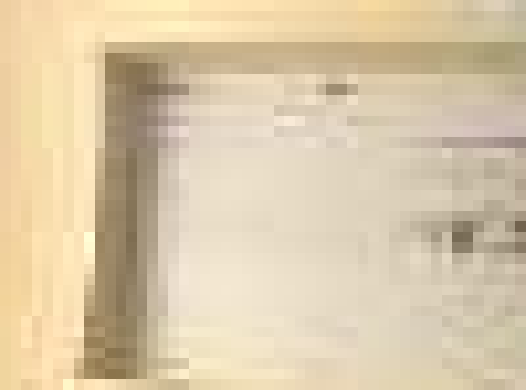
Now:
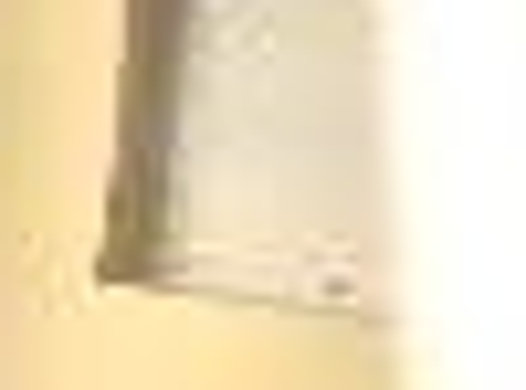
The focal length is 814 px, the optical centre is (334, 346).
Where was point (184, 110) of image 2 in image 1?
[163, 208]
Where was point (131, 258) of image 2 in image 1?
[110, 352]
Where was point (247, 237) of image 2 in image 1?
[221, 331]
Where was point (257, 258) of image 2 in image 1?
[231, 352]
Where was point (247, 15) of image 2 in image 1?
[218, 120]
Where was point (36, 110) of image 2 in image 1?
[20, 210]
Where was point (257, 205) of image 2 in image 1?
[236, 297]
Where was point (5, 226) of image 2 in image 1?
out of view
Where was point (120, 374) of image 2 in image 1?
out of view
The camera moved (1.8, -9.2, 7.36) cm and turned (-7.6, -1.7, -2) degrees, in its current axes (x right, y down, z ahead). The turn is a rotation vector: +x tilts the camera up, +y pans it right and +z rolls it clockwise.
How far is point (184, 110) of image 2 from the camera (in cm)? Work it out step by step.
Match in image 1: (163, 208)
Lens distortion: too large to triangulate
Depth by eye ≈ 346.2 cm
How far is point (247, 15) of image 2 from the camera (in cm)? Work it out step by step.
Match in image 1: (218, 120)
Lens distortion: too large to triangulate
Depth by eye ≈ 337.8 cm
